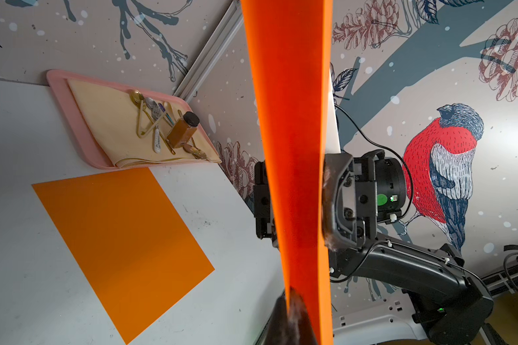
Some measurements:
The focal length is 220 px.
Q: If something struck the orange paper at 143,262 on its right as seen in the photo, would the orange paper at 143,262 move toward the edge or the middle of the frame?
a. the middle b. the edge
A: b
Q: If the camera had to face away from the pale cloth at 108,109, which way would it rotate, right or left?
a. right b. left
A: a
